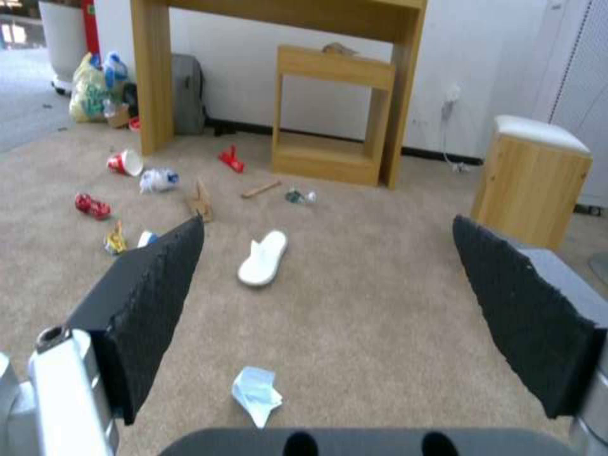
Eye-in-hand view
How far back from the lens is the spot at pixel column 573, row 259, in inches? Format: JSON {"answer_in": 52}
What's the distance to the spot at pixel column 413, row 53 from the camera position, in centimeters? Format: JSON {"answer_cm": 146}
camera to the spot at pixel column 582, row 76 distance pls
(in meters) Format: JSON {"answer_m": 1.47}
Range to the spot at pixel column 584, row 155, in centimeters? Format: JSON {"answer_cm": 87}
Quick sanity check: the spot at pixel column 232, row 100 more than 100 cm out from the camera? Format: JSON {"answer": true}
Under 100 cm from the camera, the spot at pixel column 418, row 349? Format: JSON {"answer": true}
